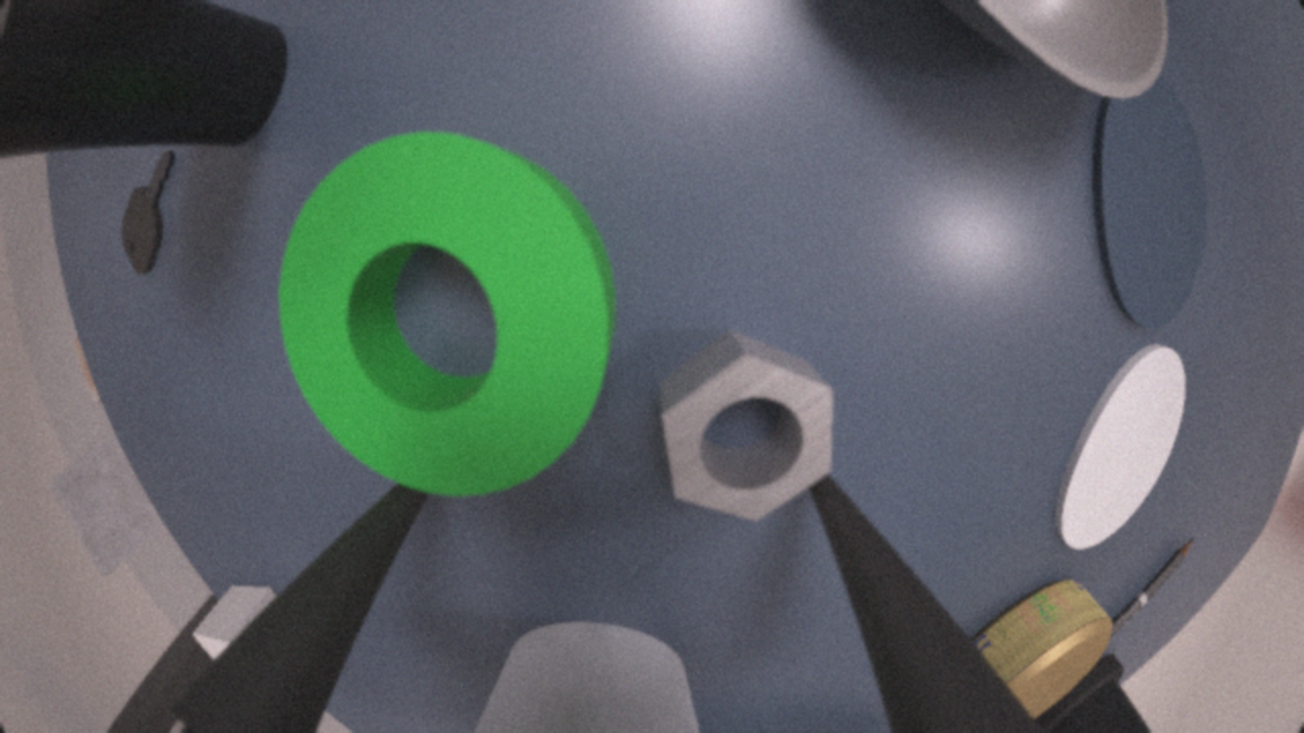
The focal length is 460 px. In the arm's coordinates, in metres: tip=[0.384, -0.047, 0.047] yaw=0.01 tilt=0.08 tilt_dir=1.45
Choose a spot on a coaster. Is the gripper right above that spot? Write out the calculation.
Coaster: at (1133, 210)
Where the gripper would land: (619, 465)
Error right in the picture ≈ 0.150 m
Error up in the picture ≈ 0.079 m
Picture right, in the arm's axes = (cos(yaw), sin(yaw)) = (cos(0.01), sin(0.01)) = (1.000, 0.010)
Picture up, in the arm's axes = (-sin(yaw), cos(yaw)) = (-0.010, 1.000)
Move = error right × picture right + error up × picture up = 0.150 × (1.000, 0.010) + 0.079 × (-0.010, 1.000) = (0.149, 0.081) m
New position = tip + move = (0.384, -0.047) + (0.149, 0.081) = (0.533, 0.034) m
Length of the move = √(0.149² + 0.081²) = 0.170 m
Lined up (within 0.02 m)? 0.170 ≥ 0.02, so no
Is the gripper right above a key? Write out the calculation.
Key: at (153, 222)
Where the gripper would land: (619, 465)
Error right in the picture ≈ -0.149 m
Error up in the picture ≈ 0.071 m
Picture right, in the arm's axes = (cos(yaw), sin(yaw)) = (cos(0.01), sin(0.01)) = (1.000, 0.010)
Picture up, in the arm's axes = (-sin(yaw), cos(yaw)) = (-0.010, 1.000)
Move = error right × picture right + error up × picture up = -0.149 × (1.000, 0.010) + 0.071 × (-0.010, 1.000) = (-0.150, 0.070) m
New position = tip + move = (0.384, -0.047) + (-0.150, 0.070) = (0.234, 0.023) m
Length of the move = √((-0.150)² + 0.070²) = 0.166 m
Lined up (within 0.02 m)? 0.166 ≥ 0.02, so no
